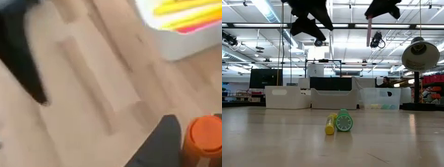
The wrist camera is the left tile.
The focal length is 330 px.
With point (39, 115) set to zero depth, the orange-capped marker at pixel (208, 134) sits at -16.1 inches.
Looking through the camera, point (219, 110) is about 16.8 inches away.
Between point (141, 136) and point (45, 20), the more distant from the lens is point (45, 20).
